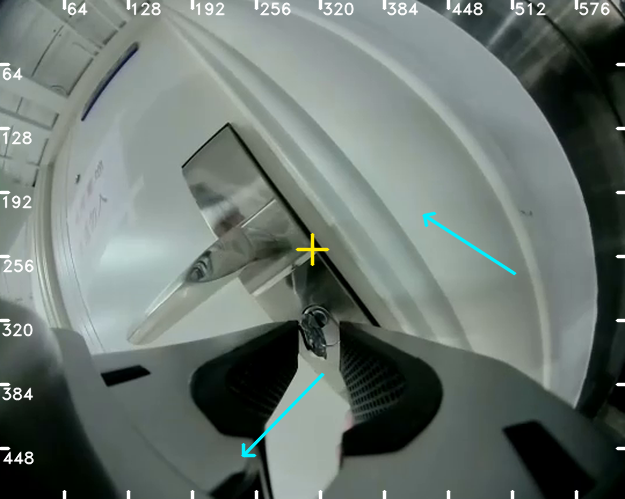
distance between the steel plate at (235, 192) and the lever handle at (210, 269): 8.1 centimeters
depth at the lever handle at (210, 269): 8.1 centimeters
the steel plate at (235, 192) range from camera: 13.6 centimeters
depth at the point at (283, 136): 10.6 centimeters
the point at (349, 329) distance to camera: 10.6 centimeters
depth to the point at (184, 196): 15.2 centimeters
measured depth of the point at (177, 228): 15.5 centimeters
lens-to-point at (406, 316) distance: 10.8 centimeters
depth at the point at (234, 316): 15.3 centimeters
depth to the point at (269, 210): 13.0 centimeters
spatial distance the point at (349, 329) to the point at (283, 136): 13.7 centimeters
